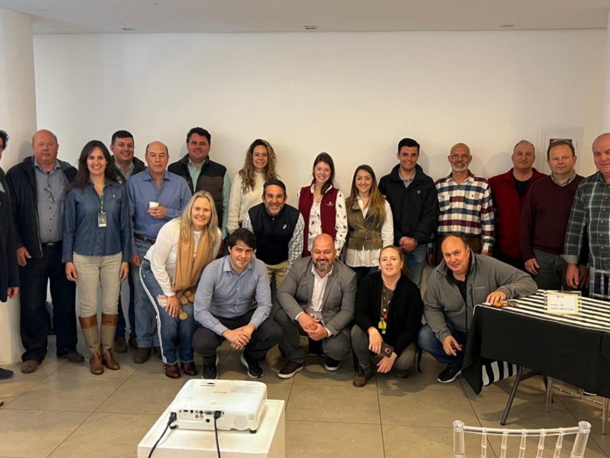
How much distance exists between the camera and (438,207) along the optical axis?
14.4 ft

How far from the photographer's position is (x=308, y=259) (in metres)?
3.85

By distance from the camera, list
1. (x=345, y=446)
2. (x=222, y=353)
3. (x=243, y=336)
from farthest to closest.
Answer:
1. (x=222, y=353)
2. (x=243, y=336)
3. (x=345, y=446)

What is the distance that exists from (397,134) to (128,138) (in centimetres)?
224

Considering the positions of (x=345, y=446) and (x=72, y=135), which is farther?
(x=72, y=135)

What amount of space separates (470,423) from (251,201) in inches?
91.4

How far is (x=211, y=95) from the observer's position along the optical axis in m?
4.80

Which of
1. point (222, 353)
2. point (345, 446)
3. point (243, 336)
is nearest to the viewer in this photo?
point (345, 446)

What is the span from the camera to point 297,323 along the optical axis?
12.6 ft

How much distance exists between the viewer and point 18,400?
3334 millimetres

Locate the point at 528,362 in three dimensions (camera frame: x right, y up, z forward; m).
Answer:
(1.17, -0.70, 2.84)

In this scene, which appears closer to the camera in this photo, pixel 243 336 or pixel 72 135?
pixel 243 336

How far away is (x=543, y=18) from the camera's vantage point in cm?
418

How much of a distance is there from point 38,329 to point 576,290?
3782 millimetres

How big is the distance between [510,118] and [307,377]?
2.77 meters

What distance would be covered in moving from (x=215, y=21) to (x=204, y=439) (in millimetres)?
3474

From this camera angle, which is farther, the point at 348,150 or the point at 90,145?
the point at 348,150

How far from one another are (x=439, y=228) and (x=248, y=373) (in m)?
1.91

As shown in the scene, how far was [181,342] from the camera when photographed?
377 centimetres

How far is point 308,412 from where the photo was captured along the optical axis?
3.19 meters

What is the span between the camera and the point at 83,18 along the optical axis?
4285 mm

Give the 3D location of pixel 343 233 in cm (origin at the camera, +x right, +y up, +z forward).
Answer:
(29, -3, 412)

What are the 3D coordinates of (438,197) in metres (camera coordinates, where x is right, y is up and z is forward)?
(1.08, 0.25, 4.39)
